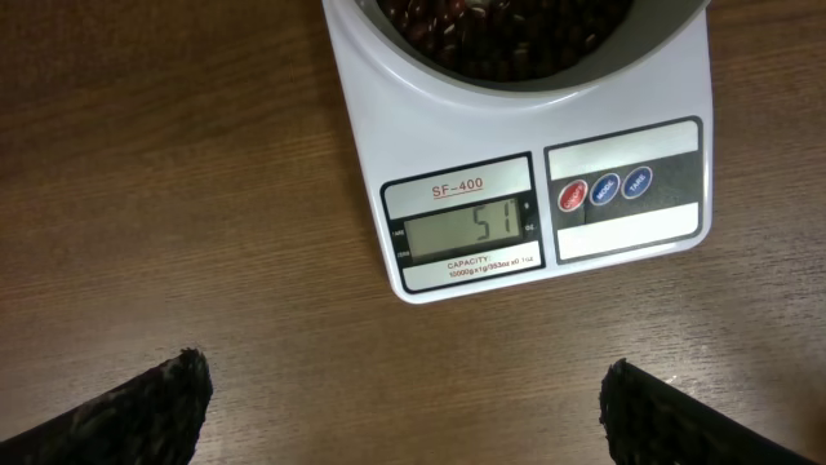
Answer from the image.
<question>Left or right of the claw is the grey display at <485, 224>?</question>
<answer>right</answer>
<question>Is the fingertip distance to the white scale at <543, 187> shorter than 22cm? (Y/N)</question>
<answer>Y.</answer>
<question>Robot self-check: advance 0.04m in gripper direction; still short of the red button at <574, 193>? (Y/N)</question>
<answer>Y.</answer>
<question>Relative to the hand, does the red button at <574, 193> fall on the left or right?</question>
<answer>right</answer>
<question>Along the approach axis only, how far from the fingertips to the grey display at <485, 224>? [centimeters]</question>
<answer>10.4</answer>
